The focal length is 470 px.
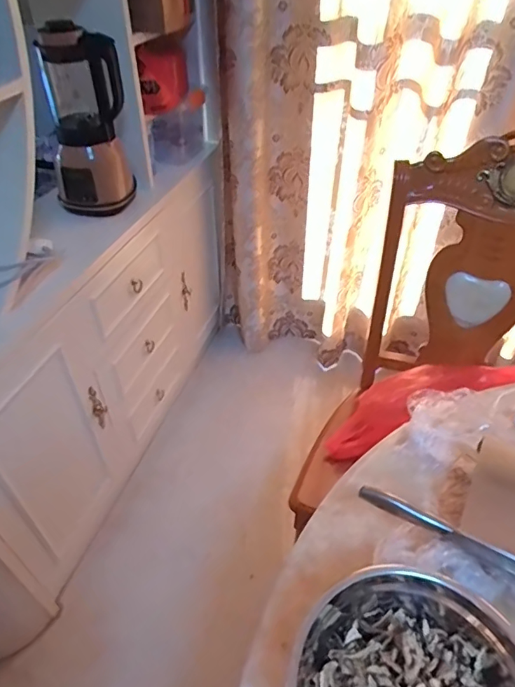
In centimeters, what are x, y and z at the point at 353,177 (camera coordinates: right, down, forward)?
(28.3, -48.9, 138.0)

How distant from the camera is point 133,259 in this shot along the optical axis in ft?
4.037

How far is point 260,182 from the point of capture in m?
1.552

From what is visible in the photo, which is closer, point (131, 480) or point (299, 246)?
point (131, 480)

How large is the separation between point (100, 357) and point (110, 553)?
602 millimetres

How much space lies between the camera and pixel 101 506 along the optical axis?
140.2 cm

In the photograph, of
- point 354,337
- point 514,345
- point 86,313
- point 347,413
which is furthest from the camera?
point 354,337

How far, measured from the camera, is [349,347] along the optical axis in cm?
195.7

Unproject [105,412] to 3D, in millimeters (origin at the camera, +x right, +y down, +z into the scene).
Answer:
(-396, 179, 1221)

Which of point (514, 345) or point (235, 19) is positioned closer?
point (235, 19)

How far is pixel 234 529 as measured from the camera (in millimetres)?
1449

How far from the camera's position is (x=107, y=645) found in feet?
4.047

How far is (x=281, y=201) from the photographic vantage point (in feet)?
5.346

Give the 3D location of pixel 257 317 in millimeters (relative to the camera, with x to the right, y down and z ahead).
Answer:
(-1, -102, 1861)

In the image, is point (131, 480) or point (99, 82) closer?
point (99, 82)

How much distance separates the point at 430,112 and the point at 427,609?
4.043ft

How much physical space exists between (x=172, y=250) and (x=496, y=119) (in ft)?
3.212

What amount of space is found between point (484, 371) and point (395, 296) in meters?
0.665

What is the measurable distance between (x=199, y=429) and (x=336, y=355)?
0.614 meters

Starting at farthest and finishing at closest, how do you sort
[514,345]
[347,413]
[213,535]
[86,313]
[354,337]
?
1. [354,337]
2. [514,345]
3. [213,535]
4. [347,413]
5. [86,313]

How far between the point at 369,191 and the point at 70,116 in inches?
33.72

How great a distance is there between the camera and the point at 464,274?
3.472 feet

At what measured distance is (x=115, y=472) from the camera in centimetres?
144.5
